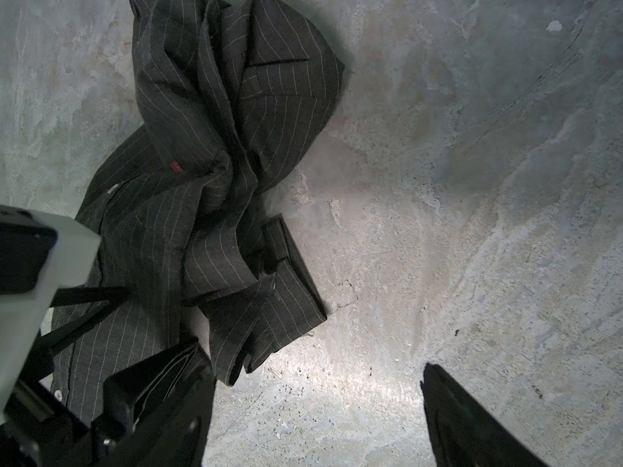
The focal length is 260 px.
> What distance separates the cuff at pixel (293, 283) from the camera?
23.7 centimeters
> What's the depth to point (319, 406)?
23.6 centimeters
> Tell me how far into the scene point (476, 163) sits, measured from the camera.
19.3 centimeters
> Quick sanity check: point (67, 151) more than 90 centimeters out from the camera? Answer yes or no.
no
> Find the distance between point (44, 254) and the camera.
12.5 centimeters
> Assess if point (279, 225) is at a larger distance from the camera than point (472, 365). Answer yes or no.
yes
> Straight-line distance, point (162, 331) to the cuff at pixel (293, 283)?
11.5 centimeters
> In three-dimensional space, how far apart are point (67, 151) and point (319, 406)?
44.5 centimeters
